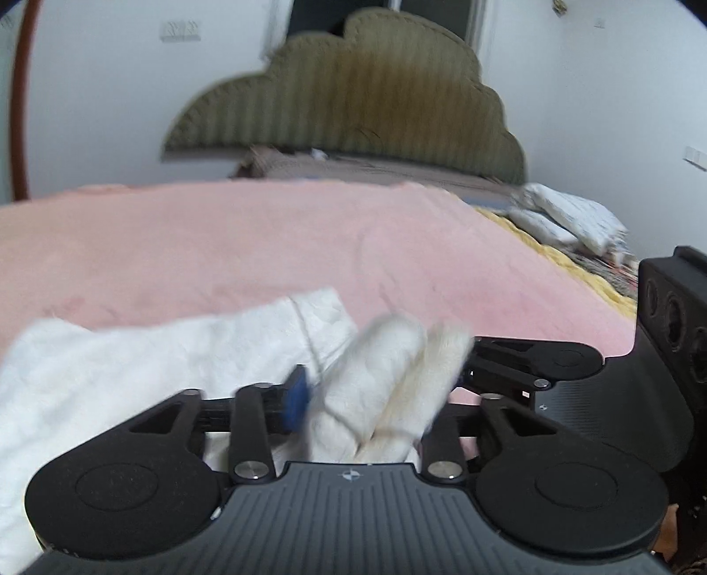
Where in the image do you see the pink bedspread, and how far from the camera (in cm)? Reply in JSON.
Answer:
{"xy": [265, 247], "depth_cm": 41.8}

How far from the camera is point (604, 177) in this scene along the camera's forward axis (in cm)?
135.1

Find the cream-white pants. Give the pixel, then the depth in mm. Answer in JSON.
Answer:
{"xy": [132, 367], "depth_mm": 179}

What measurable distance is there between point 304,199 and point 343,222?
112 mm

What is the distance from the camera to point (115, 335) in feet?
0.66

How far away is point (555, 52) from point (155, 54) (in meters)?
2.30

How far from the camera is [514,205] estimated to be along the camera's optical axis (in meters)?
0.94

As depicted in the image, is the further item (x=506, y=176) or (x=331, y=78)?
(x=506, y=176)

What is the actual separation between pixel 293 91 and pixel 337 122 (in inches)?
9.37

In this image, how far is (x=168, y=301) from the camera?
29.2 cm

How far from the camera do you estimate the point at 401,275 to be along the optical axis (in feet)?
1.37

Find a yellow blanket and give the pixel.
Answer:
(573, 269)

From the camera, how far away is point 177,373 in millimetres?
186

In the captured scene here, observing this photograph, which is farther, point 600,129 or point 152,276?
point 600,129

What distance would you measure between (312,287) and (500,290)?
0.27m

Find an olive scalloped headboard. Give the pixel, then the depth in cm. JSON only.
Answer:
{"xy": [375, 101], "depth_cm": 127.3}

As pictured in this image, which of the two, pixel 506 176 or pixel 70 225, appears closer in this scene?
pixel 70 225

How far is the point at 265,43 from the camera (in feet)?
3.38

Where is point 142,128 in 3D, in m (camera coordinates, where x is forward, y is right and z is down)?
(1.027, -0.846, -0.700)

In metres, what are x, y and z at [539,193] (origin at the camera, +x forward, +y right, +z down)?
(0.860, 0.598, -0.326)

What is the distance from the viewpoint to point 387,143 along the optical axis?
1401mm
